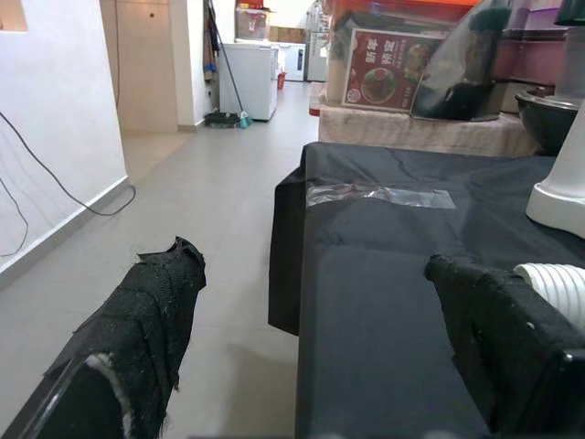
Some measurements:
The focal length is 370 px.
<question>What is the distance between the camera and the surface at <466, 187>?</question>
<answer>Looks like 50.0 cm.</answer>
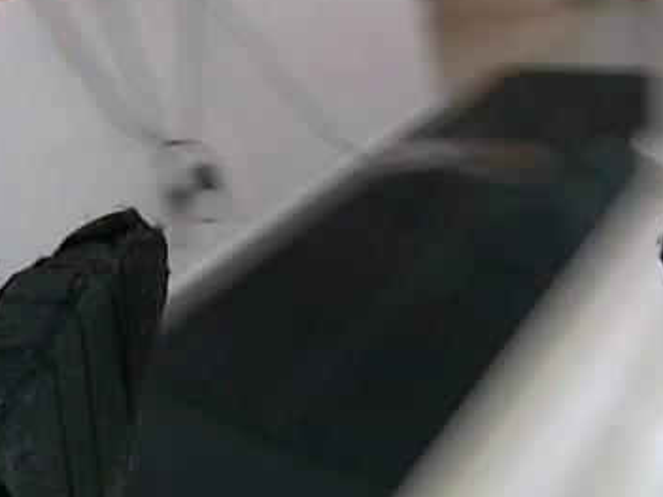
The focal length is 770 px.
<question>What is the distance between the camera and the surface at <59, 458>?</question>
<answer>Looks like 7.4 cm.</answer>
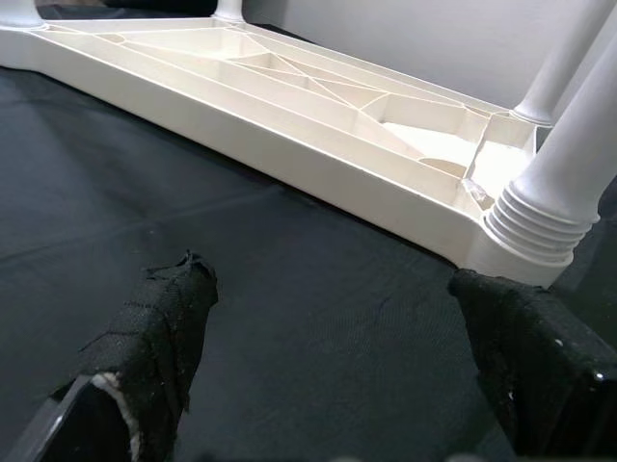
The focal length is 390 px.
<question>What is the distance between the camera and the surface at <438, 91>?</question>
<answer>Looks like 51.7 cm.</answer>
